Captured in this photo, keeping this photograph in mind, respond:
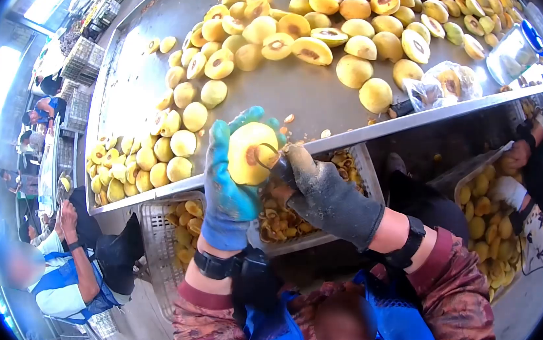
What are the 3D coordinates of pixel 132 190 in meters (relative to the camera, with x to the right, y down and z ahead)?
(-0.388, 0.059, 0.465)

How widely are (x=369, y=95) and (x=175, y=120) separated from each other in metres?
0.40

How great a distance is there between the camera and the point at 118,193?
1.538ft

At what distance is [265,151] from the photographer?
24.6cm

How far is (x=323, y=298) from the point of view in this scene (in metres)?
0.26

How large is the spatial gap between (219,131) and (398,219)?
0.22 metres

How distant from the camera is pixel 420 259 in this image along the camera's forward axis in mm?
169

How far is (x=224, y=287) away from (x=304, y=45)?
413 millimetres

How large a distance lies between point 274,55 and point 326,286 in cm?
43.0

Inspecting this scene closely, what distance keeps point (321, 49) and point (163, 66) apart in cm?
52.1

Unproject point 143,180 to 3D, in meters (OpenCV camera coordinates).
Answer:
(-0.332, 0.029, 0.449)

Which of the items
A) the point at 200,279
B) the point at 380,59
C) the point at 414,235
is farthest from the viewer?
the point at 380,59

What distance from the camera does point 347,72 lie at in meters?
0.31

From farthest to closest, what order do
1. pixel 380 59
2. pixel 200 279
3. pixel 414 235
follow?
pixel 380 59, pixel 200 279, pixel 414 235

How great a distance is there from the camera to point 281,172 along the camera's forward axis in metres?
0.23

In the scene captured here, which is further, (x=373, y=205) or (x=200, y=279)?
(x=200, y=279)

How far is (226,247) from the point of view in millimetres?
230

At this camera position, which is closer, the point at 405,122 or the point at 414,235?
the point at 414,235

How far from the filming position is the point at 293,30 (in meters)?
0.34

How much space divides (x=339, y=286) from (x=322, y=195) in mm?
192

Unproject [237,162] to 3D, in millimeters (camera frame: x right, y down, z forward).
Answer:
(-39, -8, 229)

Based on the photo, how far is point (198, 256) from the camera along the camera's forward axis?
9.43 inches
